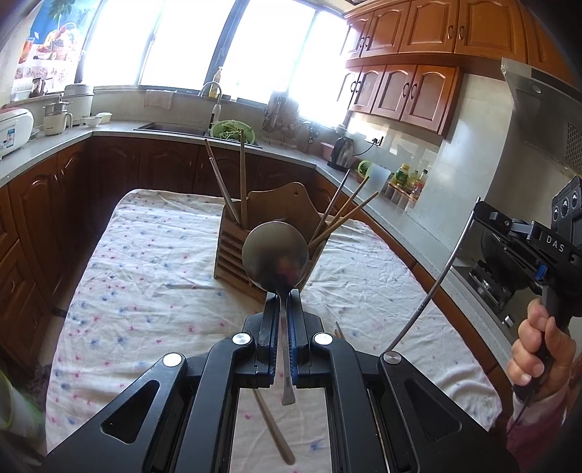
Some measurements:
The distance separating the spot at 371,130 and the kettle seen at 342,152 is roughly 54.5 cm.
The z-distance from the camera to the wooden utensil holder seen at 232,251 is 32.8 cm.
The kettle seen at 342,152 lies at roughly 139.5 cm from the camera.
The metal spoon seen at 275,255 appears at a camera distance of 10.9 cm.
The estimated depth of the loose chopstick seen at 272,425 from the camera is 18.7 cm.
